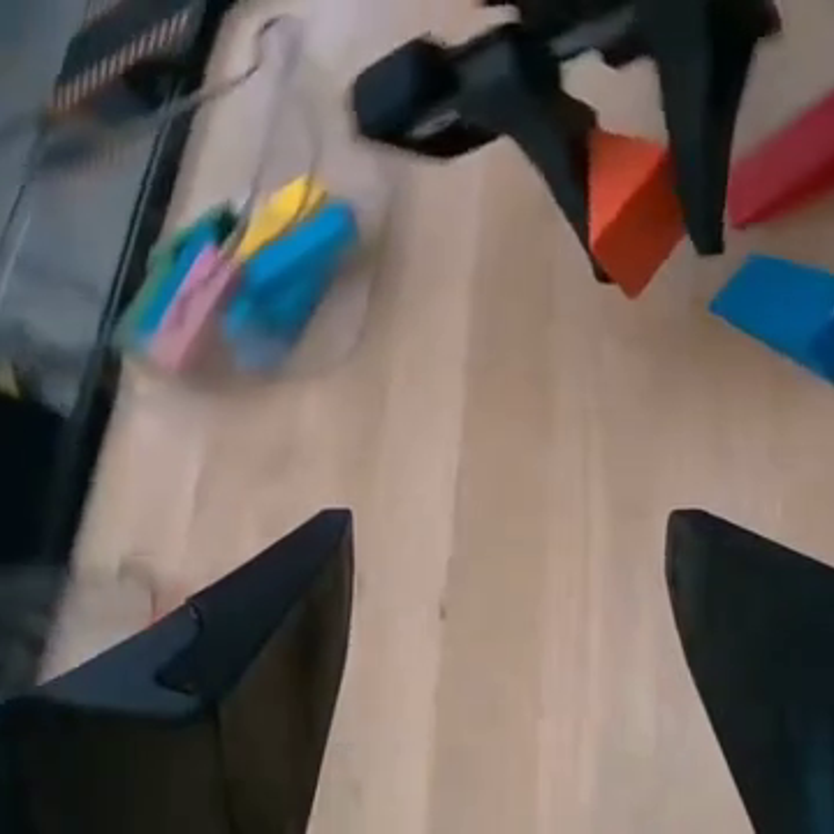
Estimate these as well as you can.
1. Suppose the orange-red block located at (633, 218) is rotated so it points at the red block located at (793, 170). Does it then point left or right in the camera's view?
Right.
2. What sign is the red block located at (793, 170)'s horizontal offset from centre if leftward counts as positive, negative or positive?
Negative.
